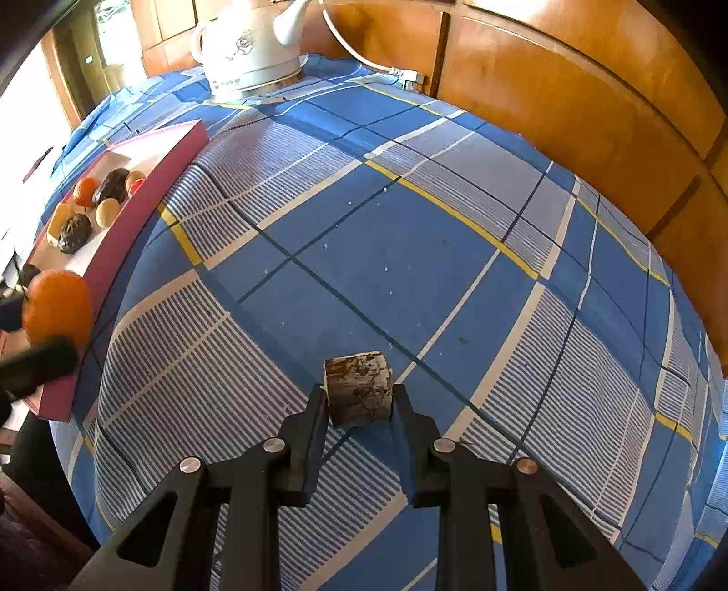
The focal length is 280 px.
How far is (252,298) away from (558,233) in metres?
0.249

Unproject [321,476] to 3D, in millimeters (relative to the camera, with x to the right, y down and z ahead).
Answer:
(-18, 76, 117)

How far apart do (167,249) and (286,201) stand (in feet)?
0.303

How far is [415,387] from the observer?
0.139m

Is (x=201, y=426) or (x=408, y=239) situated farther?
(x=408, y=239)

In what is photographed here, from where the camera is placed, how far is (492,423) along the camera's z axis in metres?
0.131

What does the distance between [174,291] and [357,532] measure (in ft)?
0.549

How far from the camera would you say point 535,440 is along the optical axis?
0.411ft

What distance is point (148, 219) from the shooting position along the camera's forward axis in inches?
6.95

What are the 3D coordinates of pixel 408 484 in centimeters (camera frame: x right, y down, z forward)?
(1.4, 4.8, 6.9)

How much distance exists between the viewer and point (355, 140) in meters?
0.226

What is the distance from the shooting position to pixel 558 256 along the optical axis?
181mm

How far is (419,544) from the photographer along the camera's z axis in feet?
0.334

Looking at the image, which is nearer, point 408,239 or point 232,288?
point 232,288

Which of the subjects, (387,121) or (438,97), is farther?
(438,97)

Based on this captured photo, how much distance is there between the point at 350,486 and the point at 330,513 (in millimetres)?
17

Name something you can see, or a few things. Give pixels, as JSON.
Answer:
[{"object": "window", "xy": [27, 150]}, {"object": "orange", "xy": [57, 304]}]

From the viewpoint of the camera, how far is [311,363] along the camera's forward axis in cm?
14.1
